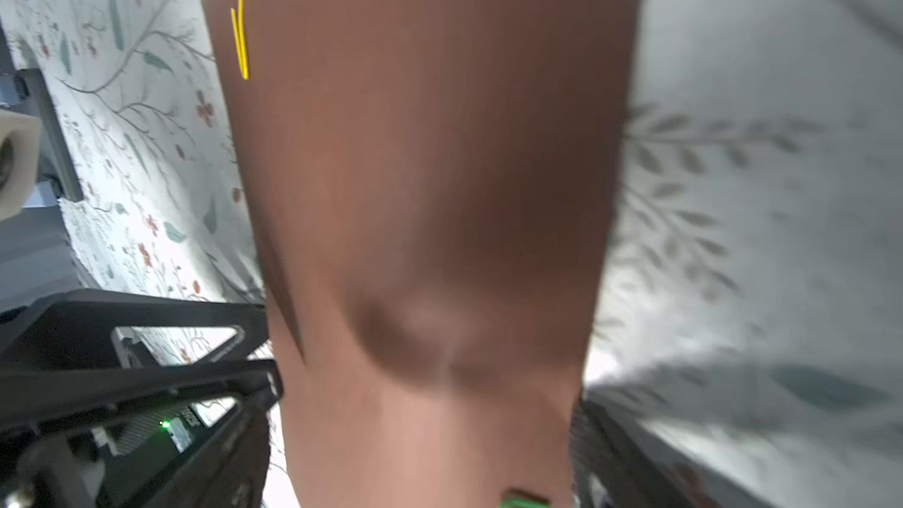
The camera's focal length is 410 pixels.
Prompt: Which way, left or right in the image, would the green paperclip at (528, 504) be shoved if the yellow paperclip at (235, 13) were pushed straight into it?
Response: right

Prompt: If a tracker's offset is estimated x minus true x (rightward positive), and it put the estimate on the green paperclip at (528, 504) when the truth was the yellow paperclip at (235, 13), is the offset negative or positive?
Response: positive

